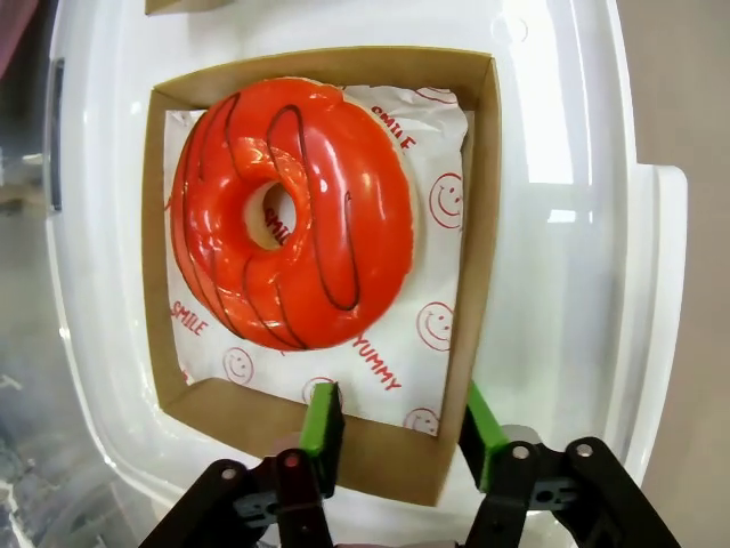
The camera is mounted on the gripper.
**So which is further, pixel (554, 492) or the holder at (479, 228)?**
holder at (479, 228)

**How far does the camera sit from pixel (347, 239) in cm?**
11.4

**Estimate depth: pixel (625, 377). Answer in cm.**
10.8

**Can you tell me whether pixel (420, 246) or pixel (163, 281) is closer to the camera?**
pixel (420, 246)

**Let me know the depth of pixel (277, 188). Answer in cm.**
13.8

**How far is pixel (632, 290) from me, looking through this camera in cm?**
10.4

